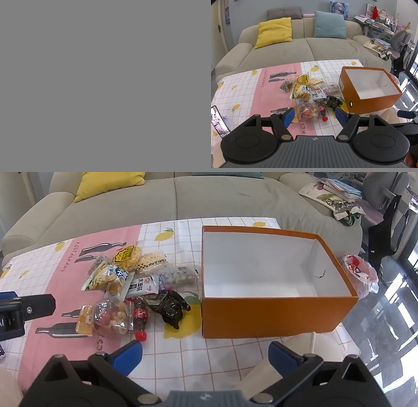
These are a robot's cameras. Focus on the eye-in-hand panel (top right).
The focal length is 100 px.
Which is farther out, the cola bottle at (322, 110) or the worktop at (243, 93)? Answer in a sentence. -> Of the two, the cola bottle at (322, 110) and the worktop at (243, 93), the farther is the worktop.
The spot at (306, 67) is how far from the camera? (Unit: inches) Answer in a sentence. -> The camera is separated from the spot at (306, 67) by 25.2 in.
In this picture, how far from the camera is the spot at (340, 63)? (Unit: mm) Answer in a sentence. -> The distance between the lens and the spot at (340, 63) is 706 mm.
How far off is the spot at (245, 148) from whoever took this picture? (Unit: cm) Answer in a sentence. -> Seen from the camera, the spot at (245, 148) lies at a depth of 3.9 cm.
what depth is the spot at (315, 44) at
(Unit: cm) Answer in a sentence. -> The spot at (315, 44) has a depth from the camera of 95.3 cm.
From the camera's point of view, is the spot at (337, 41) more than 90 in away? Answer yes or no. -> no
